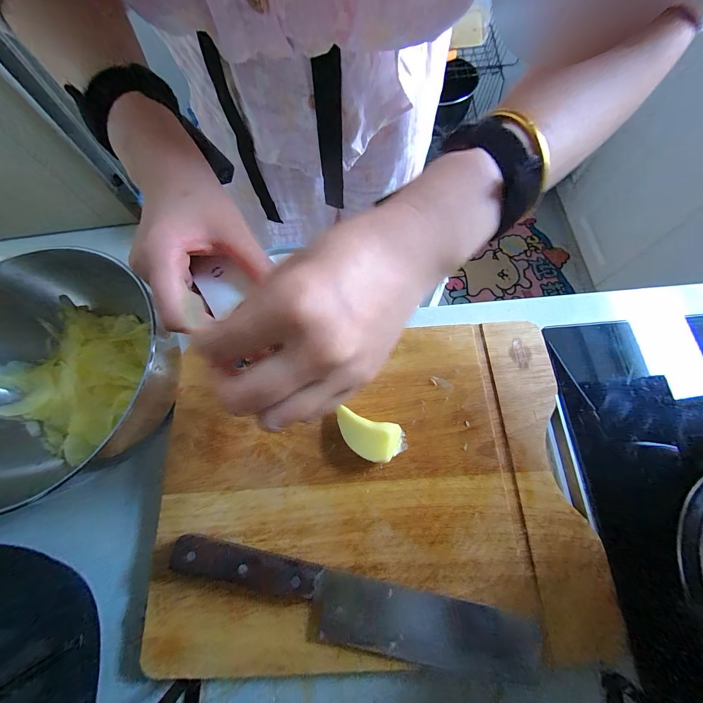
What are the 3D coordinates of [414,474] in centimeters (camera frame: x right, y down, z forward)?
(5.7, 11.2, 27.2)

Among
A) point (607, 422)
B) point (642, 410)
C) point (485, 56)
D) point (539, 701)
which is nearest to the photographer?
point (539, 701)

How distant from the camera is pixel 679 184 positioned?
2.834 feet

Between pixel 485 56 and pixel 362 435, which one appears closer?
pixel 362 435

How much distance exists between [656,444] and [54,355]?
0.713 metres

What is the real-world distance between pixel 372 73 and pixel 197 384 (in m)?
0.405

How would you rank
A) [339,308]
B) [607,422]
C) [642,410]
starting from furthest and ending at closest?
[607,422] > [642,410] > [339,308]

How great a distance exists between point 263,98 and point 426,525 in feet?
1.645

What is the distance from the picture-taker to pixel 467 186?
163 mm

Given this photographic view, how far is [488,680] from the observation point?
236mm

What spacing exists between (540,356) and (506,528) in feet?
0.549

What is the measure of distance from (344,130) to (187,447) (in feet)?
1.411

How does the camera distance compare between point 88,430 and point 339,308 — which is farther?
point 88,430

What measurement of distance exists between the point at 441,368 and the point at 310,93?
35.7 centimetres

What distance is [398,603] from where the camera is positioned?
0.792ft

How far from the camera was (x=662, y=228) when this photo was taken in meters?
0.944

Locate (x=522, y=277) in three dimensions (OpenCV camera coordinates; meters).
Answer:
(0.713, -0.310, 1.255)

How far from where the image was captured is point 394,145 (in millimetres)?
458

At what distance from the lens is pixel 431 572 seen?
0.248 m

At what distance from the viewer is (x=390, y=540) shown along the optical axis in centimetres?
25.6

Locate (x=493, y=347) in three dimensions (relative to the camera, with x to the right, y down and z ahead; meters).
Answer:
(0.146, -0.004, 0.308)

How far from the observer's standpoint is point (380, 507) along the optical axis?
26.5cm
